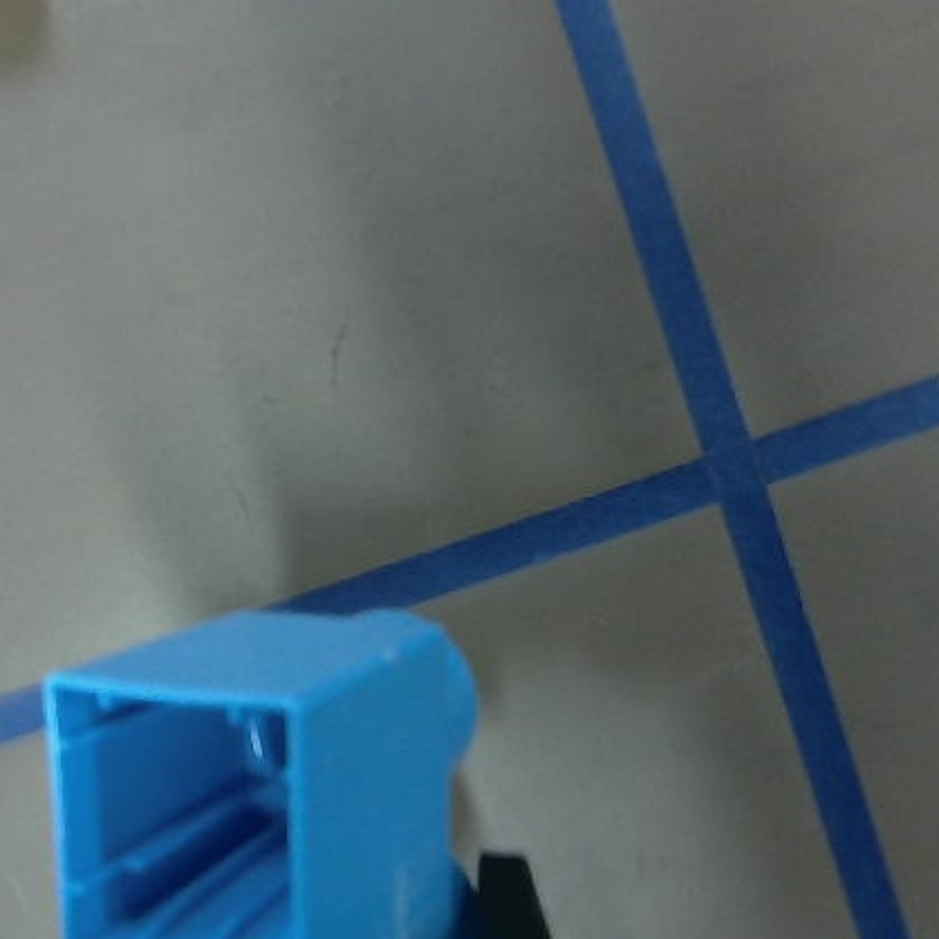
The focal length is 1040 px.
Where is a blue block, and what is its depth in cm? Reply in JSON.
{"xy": [252, 763], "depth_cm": 16.1}
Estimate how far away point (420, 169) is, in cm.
21.6
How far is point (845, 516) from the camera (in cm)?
21.5
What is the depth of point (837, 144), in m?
0.209
